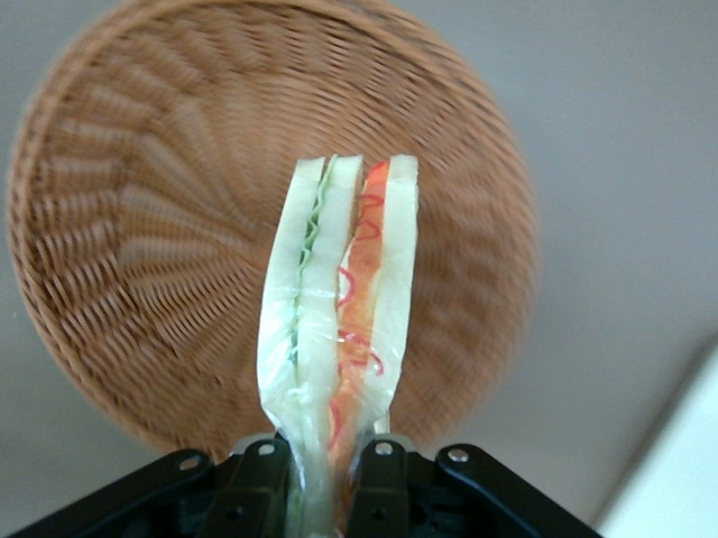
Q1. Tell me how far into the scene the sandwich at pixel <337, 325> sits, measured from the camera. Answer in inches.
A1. approximately 5.1 inches

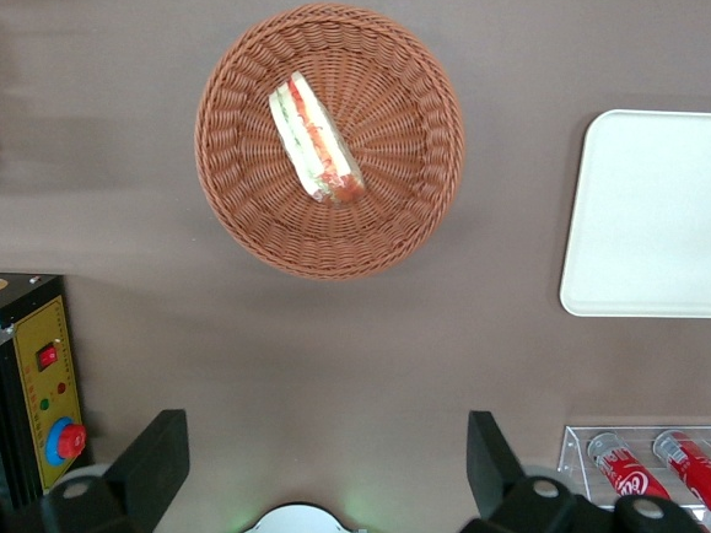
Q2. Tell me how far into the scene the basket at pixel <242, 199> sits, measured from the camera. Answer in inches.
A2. approximately 22.2 inches

